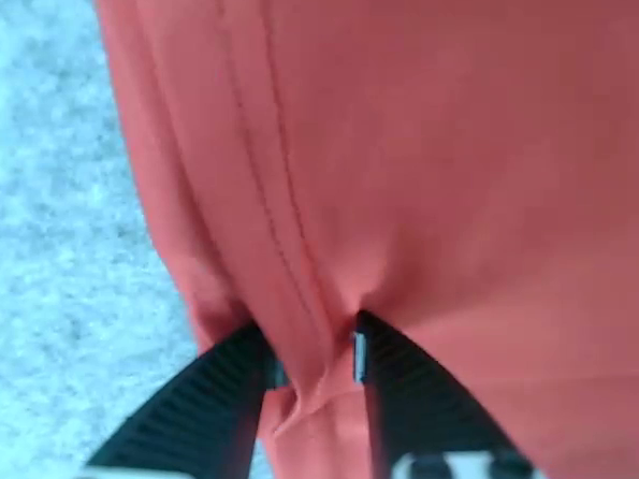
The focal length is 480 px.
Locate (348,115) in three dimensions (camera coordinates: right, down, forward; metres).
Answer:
(0.005, -0.023, 0.091)

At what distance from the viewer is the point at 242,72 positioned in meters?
0.09

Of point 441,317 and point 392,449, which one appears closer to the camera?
point 392,449

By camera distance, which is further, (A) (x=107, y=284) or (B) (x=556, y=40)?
(A) (x=107, y=284)

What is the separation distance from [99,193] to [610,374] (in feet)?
0.44

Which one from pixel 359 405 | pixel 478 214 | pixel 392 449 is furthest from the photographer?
pixel 359 405

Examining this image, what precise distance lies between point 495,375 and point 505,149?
63 millimetres

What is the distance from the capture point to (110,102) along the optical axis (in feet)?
0.30

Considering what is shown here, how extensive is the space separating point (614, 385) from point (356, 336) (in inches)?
2.95

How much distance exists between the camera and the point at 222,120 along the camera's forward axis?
89mm

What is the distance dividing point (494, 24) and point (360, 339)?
0.225ft

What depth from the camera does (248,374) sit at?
4.07 inches

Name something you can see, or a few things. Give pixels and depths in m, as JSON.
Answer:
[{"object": "red shirt", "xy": [456, 145], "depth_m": 0.094}]

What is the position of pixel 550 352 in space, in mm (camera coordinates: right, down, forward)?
(59, 29, 124)

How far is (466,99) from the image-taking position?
0.09 m

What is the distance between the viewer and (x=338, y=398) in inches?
5.04

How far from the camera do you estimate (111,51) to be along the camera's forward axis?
0.09m

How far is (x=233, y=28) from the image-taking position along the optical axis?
0.08m
